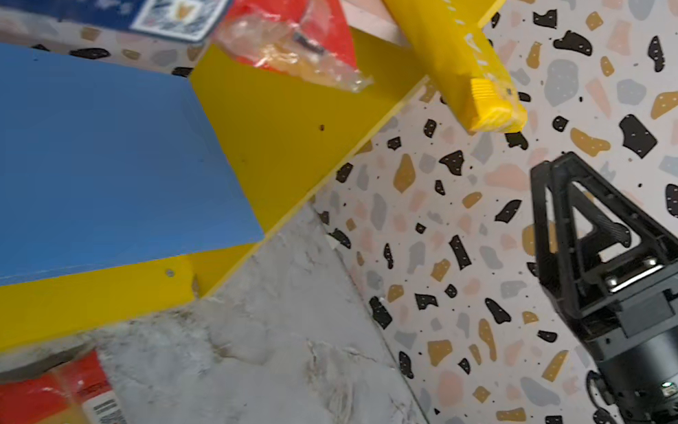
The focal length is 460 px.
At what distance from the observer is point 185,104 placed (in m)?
0.550

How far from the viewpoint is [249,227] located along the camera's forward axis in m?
0.510

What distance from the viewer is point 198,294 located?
59.0 centimetres

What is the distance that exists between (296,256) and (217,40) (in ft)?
1.954

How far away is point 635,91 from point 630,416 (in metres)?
0.454

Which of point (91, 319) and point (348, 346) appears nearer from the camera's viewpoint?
point (91, 319)

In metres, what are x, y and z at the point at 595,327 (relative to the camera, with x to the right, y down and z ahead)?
(0.139, 0.059, 0.229)

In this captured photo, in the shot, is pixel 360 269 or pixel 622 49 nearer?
pixel 622 49

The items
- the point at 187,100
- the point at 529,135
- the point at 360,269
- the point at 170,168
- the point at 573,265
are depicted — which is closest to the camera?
the point at 573,265

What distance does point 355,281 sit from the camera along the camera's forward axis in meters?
0.875

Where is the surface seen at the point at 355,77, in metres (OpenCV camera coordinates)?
(0.009, -0.056, 0.215)

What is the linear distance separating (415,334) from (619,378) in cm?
57.3

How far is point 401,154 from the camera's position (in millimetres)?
802

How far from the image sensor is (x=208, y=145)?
1.769 feet

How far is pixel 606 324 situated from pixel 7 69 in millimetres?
487

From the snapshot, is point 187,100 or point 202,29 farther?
point 187,100

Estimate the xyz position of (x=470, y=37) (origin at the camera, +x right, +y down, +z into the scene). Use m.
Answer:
(0.088, -0.107, 0.300)

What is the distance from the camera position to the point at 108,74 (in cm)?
50.1

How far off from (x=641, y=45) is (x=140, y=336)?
67.6 cm

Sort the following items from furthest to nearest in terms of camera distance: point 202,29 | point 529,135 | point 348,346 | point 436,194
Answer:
point 436,194 > point 348,346 > point 529,135 > point 202,29

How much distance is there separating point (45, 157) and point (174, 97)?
0.161 meters

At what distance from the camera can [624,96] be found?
564mm

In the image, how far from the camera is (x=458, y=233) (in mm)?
748
